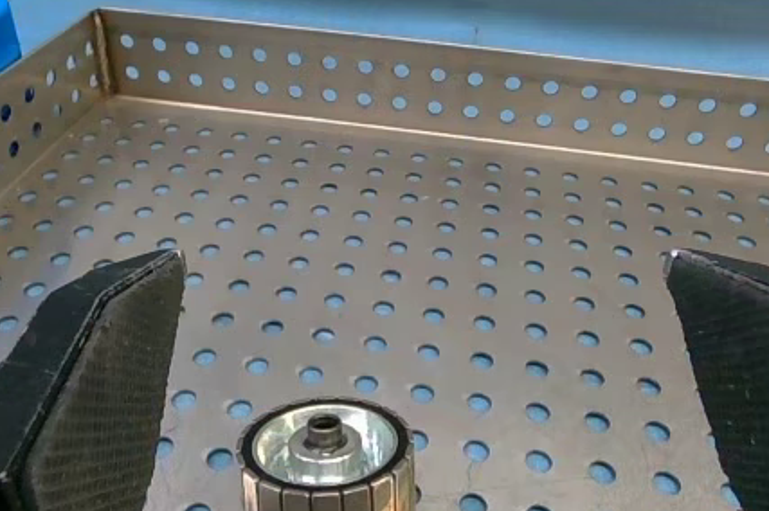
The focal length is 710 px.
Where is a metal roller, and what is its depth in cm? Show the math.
Location: (326, 463)
Opposite edges: (244, 498), (415, 488)
Apparent span = √((415 − 244)² + (498 − 488)²) = 171 px
Real span ≈ 3.5 cm
Depth = focal length × real span ÷ apparent span = 710 × 3.5 ÷ 171 = 14.5 cm
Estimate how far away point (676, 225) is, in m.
0.254
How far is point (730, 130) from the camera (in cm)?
28.4
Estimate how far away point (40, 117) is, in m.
0.276
